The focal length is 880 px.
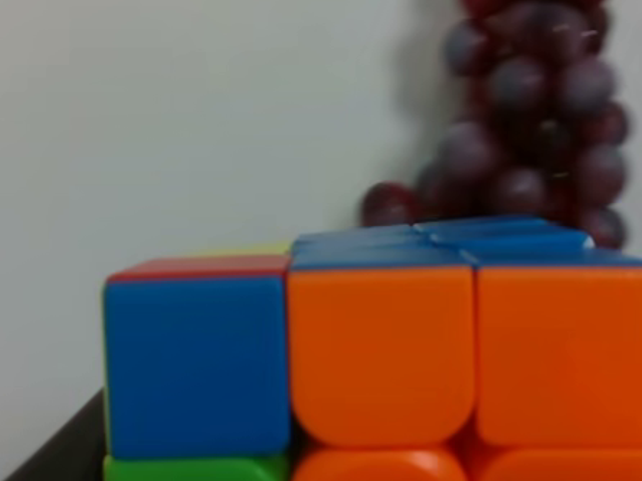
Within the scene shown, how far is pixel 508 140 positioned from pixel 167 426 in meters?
0.23

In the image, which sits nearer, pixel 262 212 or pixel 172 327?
pixel 172 327

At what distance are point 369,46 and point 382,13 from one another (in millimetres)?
13

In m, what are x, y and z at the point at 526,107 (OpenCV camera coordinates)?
(0.068, -0.044, 0.289)

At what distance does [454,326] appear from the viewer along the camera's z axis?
8.4 centimetres

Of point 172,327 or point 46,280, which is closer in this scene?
point 172,327

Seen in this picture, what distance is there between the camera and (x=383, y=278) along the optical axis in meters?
0.08

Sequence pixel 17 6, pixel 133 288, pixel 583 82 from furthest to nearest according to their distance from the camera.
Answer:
pixel 17 6 > pixel 583 82 > pixel 133 288

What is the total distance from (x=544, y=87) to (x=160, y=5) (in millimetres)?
140

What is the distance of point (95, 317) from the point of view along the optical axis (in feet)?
1.04

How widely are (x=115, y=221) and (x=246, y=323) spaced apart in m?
0.24

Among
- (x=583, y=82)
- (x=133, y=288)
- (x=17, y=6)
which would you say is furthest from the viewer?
(x=17, y=6)

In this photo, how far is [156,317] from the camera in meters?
0.09

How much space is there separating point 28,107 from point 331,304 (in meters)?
0.27

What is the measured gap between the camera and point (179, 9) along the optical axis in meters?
0.32

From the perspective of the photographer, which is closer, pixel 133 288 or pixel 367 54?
pixel 133 288

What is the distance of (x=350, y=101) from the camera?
31.5 centimetres

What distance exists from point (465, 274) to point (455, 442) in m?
0.02

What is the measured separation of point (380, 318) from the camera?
0.08 m

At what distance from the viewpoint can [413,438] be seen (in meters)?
0.09

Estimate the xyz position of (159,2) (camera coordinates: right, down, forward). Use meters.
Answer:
(-0.059, -0.086, 0.321)

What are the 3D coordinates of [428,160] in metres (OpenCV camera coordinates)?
(0.039, -0.029, 0.315)

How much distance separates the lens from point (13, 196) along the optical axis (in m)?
0.32
